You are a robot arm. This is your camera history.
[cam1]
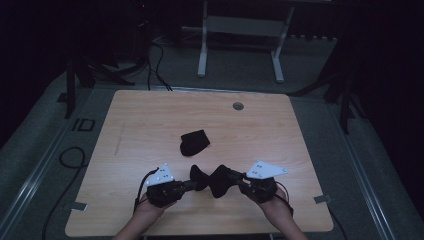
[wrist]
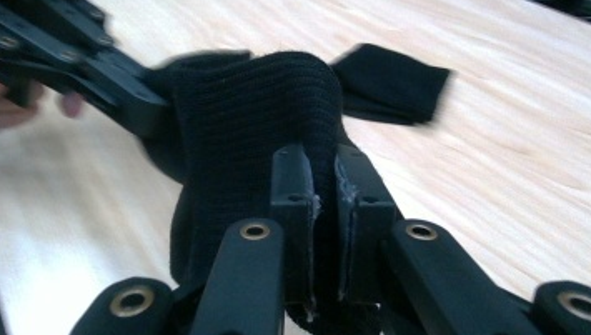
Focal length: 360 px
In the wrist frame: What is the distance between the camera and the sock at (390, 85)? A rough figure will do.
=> 30 centimeters.
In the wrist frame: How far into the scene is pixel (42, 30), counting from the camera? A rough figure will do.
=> 17 centimeters.
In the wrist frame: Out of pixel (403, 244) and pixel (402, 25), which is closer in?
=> Pixel (403, 244).
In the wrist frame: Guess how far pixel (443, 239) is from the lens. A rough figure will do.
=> 7 centimeters.
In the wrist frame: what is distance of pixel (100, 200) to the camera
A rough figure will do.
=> 25 centimeters.
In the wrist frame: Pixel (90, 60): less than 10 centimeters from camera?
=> Nope.
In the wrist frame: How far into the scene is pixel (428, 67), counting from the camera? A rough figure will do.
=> 32 centimeters.
